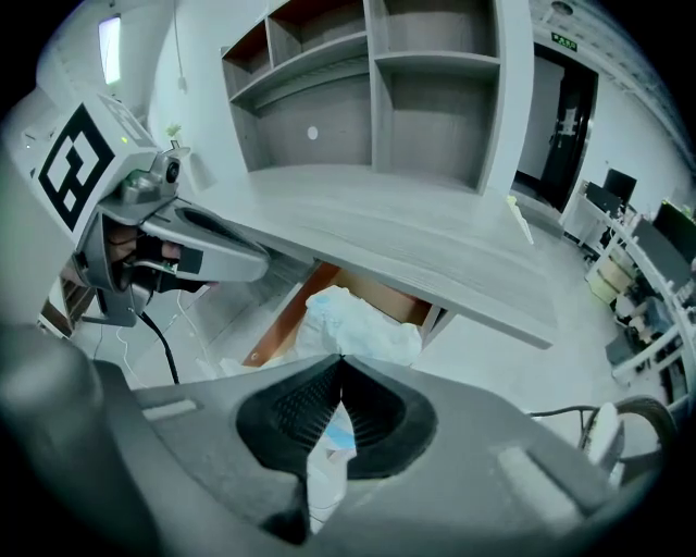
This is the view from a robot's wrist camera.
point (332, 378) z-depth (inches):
3.6
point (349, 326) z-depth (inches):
4.9
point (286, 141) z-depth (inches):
21.4
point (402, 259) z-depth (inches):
5.5
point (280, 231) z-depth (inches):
7.5
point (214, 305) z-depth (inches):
30.6
